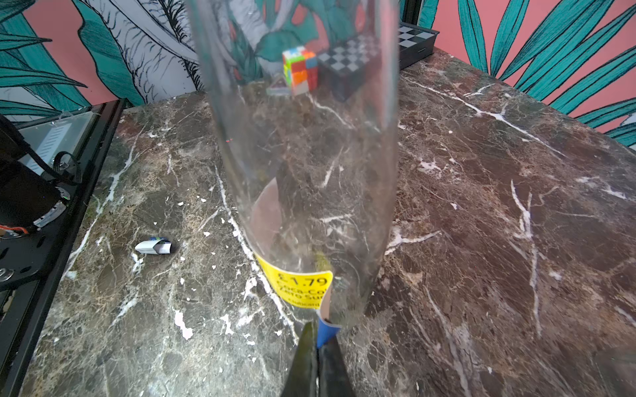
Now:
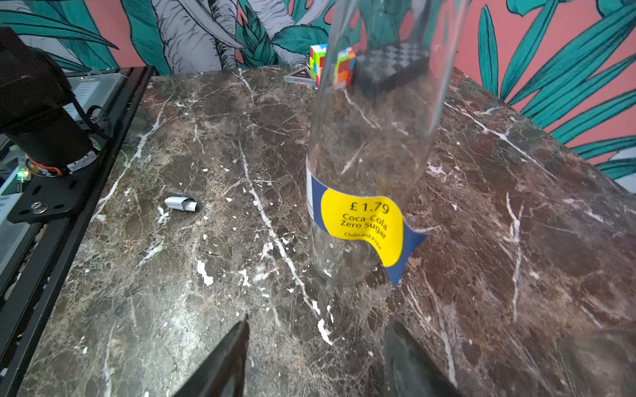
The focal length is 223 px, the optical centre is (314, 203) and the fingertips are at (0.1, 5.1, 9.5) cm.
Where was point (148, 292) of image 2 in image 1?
[122, 357]
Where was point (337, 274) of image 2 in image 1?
[328, 306]
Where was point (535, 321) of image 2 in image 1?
[563, 333]
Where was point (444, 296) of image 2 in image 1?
[453, 316]
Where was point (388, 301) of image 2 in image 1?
[390, 331]
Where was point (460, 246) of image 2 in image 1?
[465, 252]
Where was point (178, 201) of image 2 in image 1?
[149, 246]
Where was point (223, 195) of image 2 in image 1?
[200, 229]
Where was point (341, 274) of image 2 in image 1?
[333, 306]
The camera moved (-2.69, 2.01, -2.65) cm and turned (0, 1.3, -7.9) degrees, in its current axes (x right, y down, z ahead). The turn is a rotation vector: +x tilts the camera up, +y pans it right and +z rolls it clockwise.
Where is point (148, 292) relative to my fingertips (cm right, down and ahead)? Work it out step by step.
Match in image 1: (122, 357)
Lens distortion: small
Corrected for the turn = (122, 357) rotated by (0, -1.3, 7.9) degrees = (93, 331)
Parallax in x = 93 − 148 = -55 px
Pixels from centre = 93 − 314 = -221 px
Depth = (focal length × move right − pixels from centre × move ahead) ÷ parallax = (223 × (-2.69) − (-221) × (-2.65)) ÷ (-55) = (-599.87 − 585.65) ÷ (-55) = -1185.52 ÷ (-55) = 21.6 cm
Right of the camera ≈ -16.1 cm
Down from the camera ≈ 8.0 cm
From the fingertips = (right, down, depth) − fingertips = (-16.1, 8.0, 21.6) − (0.1, 5.1, 9.5) = (-16.2, 2.9, 12.1) cm
Between the fingers? no
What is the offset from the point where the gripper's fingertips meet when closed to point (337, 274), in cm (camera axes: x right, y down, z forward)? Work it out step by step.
Match in image 1: (328, 306)
Lens distortion: small
Corrected for the turn = (328, 306) rotated by (0, -1.3, 7.9) degrees = (309, 307)
Parallax in y = 307 − 274 = 33 px
Pixels from centre = 307 − 203 = 104 px
Depth = (focal length × move down − pixels from centre × move ahead) ÷ parallax = (223 × 2.01 − 104 × (-2.65)) ÷ 33 = (448.23 − (-275.6)) ÷ 33 = 723.83 ÷ 33 = 21.9 cm
Right of the camera ≈ 2.2 cm
Down from the camera ≈ 6.4 cm
From the fingertips = (right, down, depth) − fingertips = (2.2, 6.4, 21.9) − (0.1, 5.1, 9.5) = (2.1, 1.3, 12.4) cm
Between the fingers? no
